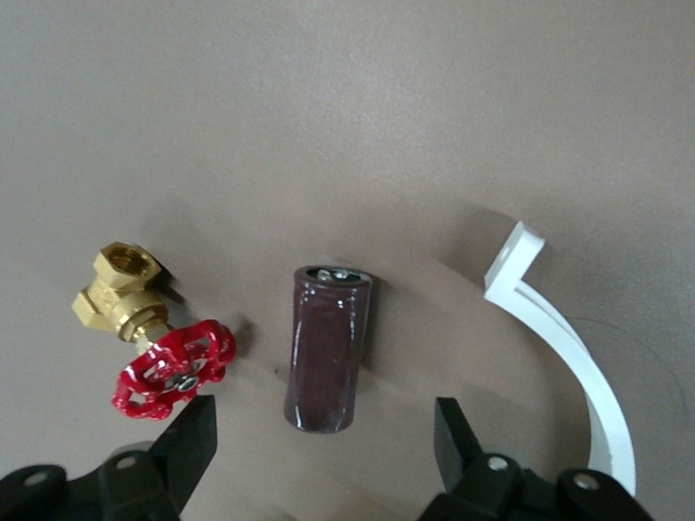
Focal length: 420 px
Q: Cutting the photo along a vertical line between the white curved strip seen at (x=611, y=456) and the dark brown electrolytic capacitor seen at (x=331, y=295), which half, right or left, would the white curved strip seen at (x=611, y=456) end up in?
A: right
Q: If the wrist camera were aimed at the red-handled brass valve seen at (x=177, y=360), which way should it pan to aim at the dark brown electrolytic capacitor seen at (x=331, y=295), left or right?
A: right
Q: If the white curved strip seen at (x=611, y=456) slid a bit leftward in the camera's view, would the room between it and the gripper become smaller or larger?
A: smaller
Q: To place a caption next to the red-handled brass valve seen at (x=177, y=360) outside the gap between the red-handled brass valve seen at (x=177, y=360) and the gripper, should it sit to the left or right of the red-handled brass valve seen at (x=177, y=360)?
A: left
